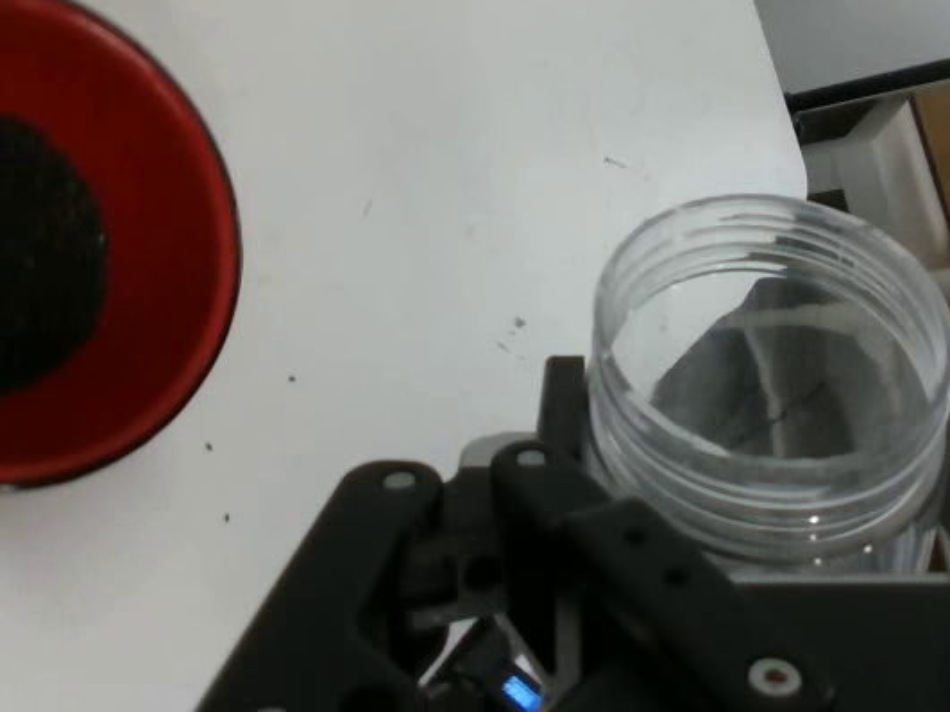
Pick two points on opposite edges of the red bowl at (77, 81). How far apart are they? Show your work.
True span: about 13.7 cm
Opposite edges: (119, 33), (119, 457)
Span in pixels = 457 - 33 = 424 px
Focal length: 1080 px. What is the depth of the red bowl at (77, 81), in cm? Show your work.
Depth = focal length * true span / span in pixels = 1080 * 13.7 / 424 = 34.9 cm
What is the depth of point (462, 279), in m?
0.564
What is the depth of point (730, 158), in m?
0.815
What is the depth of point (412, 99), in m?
0.548
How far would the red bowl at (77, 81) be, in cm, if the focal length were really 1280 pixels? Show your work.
Depth = focal length * true span / span in pixels = 1280 * 13.7 / 424 = 41.4 cm
